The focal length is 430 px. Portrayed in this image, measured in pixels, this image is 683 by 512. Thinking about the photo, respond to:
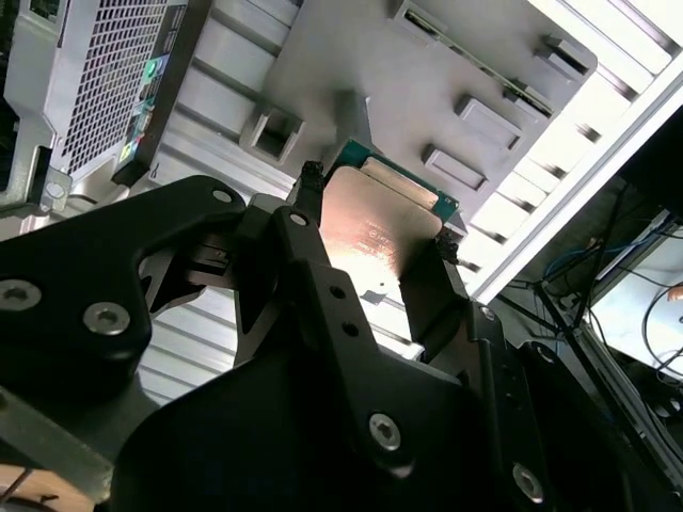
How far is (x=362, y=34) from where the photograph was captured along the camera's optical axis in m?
0.316

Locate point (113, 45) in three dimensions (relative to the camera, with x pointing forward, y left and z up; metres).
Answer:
(0.220, 0.119, 0.110)

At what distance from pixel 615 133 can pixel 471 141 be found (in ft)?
0.413

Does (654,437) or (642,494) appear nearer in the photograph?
(642,494)

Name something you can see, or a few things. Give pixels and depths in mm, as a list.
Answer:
- chip (378, 229): 145 mm

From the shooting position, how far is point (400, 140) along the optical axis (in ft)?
1.175

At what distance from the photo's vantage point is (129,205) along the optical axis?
0.287 ft

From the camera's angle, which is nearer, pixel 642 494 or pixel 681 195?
pixel 642 494

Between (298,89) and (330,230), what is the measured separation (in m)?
0.231

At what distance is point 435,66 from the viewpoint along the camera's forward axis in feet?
1.072

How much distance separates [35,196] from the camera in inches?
8.91

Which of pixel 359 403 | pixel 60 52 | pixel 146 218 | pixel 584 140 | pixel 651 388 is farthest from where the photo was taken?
pixel 651 388

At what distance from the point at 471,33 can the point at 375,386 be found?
0.322 metres

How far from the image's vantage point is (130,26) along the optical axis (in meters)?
0.228

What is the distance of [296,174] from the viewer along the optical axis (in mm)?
376

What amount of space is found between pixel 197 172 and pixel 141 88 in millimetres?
101

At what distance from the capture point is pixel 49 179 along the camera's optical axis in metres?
0.220

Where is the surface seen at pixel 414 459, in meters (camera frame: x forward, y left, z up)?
(0.062, -0.011, -0.030)
